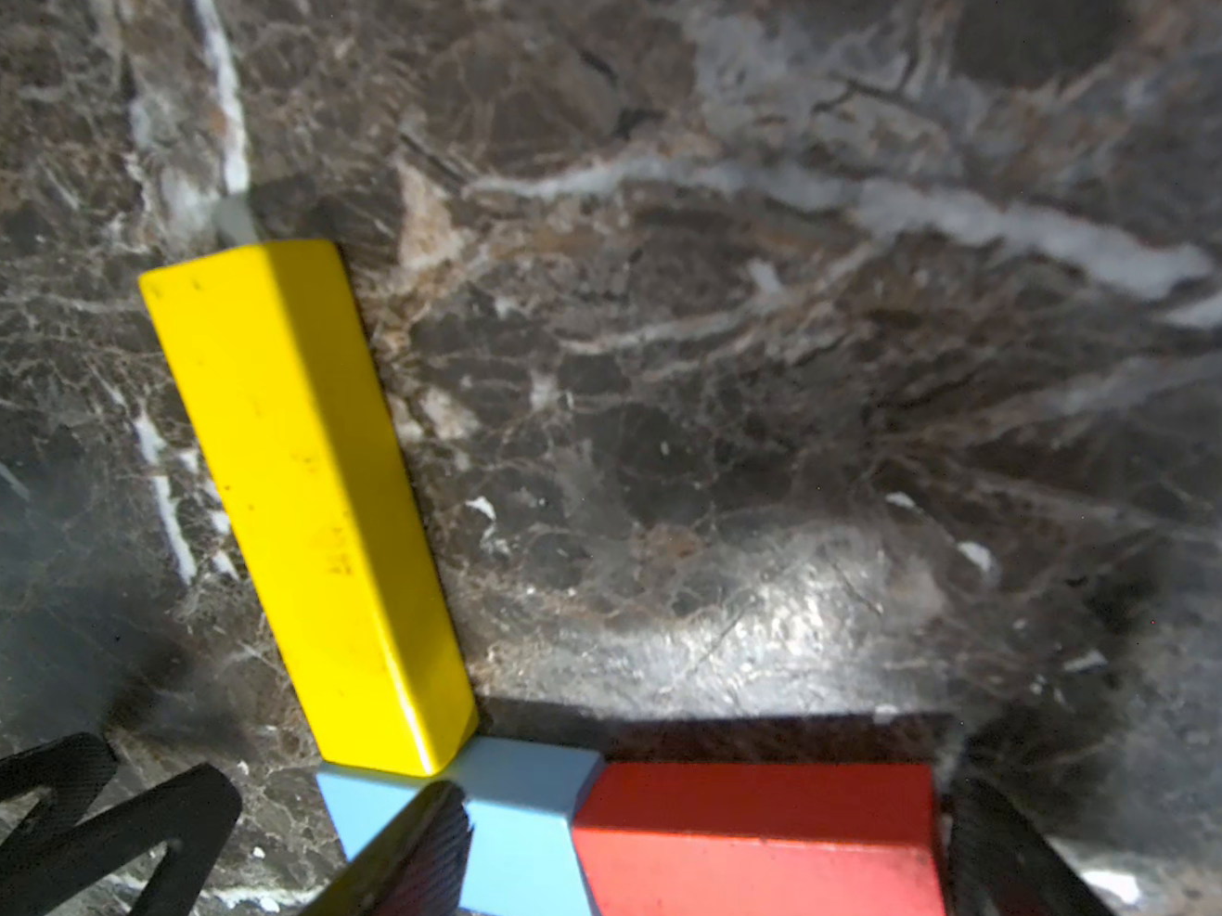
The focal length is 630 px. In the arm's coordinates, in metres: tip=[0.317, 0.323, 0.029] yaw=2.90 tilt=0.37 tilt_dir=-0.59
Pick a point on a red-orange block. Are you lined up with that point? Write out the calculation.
Red-orange block: pixel (757, 873)
Going straight down, the gripper lands at: (736, 727)
Gap right in the picture ≈ 0.008 m
Gap up in the picture ≈ -0.011 m
Picture right, in the arm's axes = (cos(yaw), sin(yaw)) = (cos(2.90), sin(2.90)) = (-0.971, 0.239)
Picture up, in the arm's axes = (-sin(yaw), cos(yaw)) = (-0.239, -0.971)
Move = gap right * picture right + gap up * picture up = 0.008 * (-0.971, 0.239) + (-0.011) * (-0.239, -0.971) = (-0.005, 0.013) m
Target = tip + move = (0.317, 0.323) + (-0.005, 0.013) = (0.312, 0.336) m
Length of the move = sqrt((-0.005)^2 + 0.013^2) = 0.014 m
Lined up (within 0.02 m)? 0.014 < 0.02, so yes
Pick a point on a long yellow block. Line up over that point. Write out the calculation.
Long yellow block: pixel (257, 316)
Going straight down, the gripper lands at: (736, 727)
Gap right in the picture ≈ -0.071 m
Gap up in the picture ≈ 0.064 m
Picture right, in the arm's axes = (cos(yaw), sin(yaw)) = (cos(2.90), sin(2.90)) = (-0.971, 0.239)
Picture up, in the arm's axes = (-sin(yaw), cos(yaw)) = (-0.239, -0.971)
Move = gap right * picture right + gap up * picture up = -0.071 * (-0.971, 0.239) + 0.064 * (-0.239, -0.971) = (0.054, -0.079) m
Target = tip + move = (0.317, 0.323) + (0.054, -0.079) = (0.371, 0.244) m
Length of the move = sqrt(0.054^2 + (-0.079)^2) = 0.096 m
Lined up before the move (within 0.02 m)? 0.096 >= 0.02, so no
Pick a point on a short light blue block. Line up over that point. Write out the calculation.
Short light blue block: pixel (522, 784)
Going straight down, the gripper lands at: (736, 727)
Gap right in the picture ≈ -0.037 m
Gap up in the picture ≈ -0.014 m
Picture right, in the arm's axes = (cos(yaw), sin(yaw)) = (cos(2.90), sin(2.90)) = (-0.971, 0.239)
Picture up, in the arm's axes = (-sin(yaw), cos(yaw)) = (-0.239, -0.971)
Move = gap right * picture right + gap up * picture up = -0.037 * (-0.971, 0.239) + (-0.014) * (-0.239, -0.971) = (0.039, 0.005) m
Target = tip + move = (0.317, 0.323) + (0.039, 0.005) = (0.356, 0.328) m
Length of the move = sqrt(0.039^2 + 0.005^2) = 0.039 m
Lined up before the move (within 0.02 m)? 0.039 >= 0.02, so no
